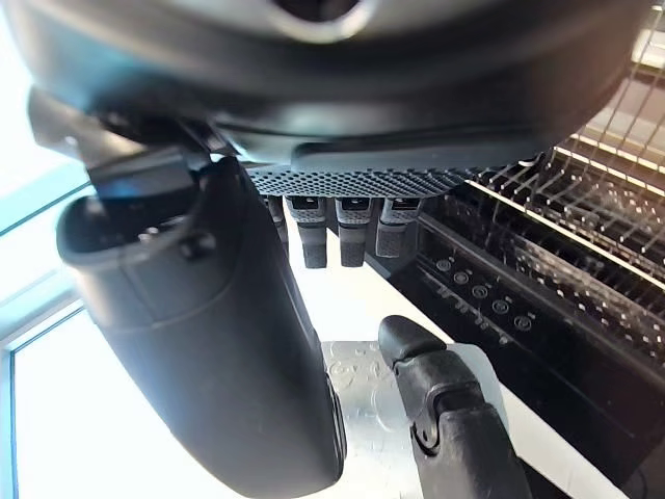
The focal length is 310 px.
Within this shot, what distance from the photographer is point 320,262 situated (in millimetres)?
176

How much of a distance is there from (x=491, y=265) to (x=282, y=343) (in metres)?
0.35

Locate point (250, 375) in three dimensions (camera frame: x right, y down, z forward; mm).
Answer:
(-16, 23, 64)

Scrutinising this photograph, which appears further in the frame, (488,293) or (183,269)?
(488,293)

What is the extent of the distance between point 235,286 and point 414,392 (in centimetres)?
8.2

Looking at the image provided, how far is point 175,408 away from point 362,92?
6.5cm

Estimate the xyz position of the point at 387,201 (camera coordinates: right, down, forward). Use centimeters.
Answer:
(2.3, -2.5, 12.8)

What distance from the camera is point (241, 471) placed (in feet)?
0.24

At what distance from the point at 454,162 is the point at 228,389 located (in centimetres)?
6.3

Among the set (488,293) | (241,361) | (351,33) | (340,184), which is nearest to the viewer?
(351,33)

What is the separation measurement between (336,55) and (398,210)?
0.10 m

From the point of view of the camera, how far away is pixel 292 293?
7.1cm

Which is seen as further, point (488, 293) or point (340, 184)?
point (488, 293)

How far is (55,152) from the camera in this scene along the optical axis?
0.158 feet

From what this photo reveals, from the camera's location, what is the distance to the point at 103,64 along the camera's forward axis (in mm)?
42

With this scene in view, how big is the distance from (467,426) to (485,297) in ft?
0.88

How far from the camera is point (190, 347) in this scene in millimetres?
56

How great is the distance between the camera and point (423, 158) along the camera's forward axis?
59mm

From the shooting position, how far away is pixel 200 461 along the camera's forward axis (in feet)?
0.23

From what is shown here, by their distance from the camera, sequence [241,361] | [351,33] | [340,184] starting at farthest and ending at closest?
[340,184], [241,361], [351,33]

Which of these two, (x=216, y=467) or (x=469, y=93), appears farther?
(x=216, y=467)

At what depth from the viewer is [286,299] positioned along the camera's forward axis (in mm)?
68

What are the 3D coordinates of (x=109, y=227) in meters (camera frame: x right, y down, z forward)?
(-0.036, -0.006, 0.051)
